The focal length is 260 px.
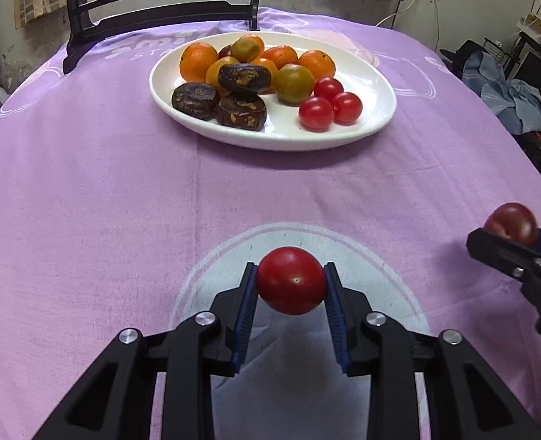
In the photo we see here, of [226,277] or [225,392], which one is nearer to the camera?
[225,392]

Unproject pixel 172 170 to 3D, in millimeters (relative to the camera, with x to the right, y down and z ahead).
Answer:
(-75, -36, 182)

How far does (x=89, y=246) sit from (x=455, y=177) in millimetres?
328

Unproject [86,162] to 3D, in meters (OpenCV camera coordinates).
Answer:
(-0.164, -0.048, 0.180)

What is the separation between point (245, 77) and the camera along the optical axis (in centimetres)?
17.1

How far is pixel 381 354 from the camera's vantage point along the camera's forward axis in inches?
2.44

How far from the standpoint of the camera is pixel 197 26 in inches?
14.19

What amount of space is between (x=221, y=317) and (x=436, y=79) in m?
0.483

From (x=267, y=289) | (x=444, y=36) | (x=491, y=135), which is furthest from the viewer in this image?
(x=444, y=36)

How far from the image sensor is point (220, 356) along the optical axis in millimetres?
69

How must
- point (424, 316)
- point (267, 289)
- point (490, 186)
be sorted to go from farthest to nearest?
point (490, 186)
point (424, 316)
point (267, 289)

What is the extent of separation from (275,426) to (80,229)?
176 mm

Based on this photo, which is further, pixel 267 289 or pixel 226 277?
pixel 226 277

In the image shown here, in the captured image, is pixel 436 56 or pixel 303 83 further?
pixel 436 56

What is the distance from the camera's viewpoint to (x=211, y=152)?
195 mm

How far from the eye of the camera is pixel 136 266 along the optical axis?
0.143 meters

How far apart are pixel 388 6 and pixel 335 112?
3.519ft

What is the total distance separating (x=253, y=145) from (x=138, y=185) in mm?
92

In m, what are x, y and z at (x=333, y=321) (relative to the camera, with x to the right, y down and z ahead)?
(0.023, 0.039, 0.090)

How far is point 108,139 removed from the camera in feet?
0.643

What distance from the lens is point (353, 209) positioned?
0.592ft

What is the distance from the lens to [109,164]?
0.594ft

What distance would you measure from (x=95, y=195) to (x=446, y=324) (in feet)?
0.894
